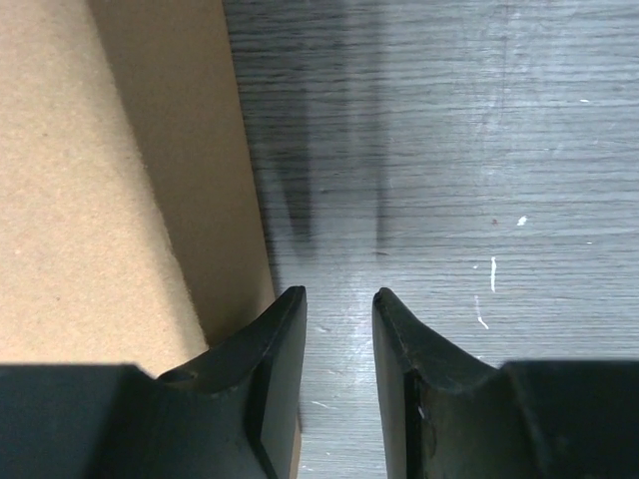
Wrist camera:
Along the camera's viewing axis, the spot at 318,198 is 14.4 centimeters out.
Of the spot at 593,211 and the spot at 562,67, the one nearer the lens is the spot at 562,67.
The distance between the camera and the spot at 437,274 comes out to 15.9 centimeters.
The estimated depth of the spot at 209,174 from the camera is 11.4 centimeters.
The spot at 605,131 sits 11.9 centimeters from the camera.
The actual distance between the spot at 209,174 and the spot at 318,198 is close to 4.1 centimeters.
